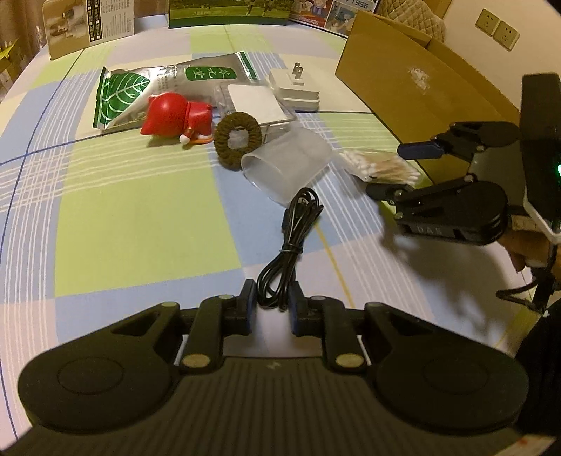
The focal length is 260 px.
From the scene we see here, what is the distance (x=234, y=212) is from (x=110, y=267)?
0.350ft

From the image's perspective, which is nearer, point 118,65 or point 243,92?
point 243,92

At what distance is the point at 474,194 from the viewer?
0.141 m

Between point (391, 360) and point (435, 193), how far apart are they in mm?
155

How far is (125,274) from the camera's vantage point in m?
0.162

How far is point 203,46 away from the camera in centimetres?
35.2

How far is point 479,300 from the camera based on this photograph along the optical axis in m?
0.213

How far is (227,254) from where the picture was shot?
7.42 inches

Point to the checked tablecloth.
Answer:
(122, 218)

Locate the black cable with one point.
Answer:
(291, 241)

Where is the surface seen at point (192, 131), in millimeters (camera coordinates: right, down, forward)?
(-77, -87, 226)

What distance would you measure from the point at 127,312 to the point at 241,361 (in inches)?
5.05

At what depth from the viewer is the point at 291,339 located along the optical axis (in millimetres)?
163

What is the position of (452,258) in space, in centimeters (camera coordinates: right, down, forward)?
(18.8, 3.6, 23.2)

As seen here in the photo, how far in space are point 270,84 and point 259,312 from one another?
26.0cm

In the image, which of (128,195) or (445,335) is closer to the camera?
(445,335)

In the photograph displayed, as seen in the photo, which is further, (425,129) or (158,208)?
(425,129)

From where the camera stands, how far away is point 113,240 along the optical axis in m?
0.173

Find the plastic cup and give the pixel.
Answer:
(286, 168)

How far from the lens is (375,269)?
207 millimetres
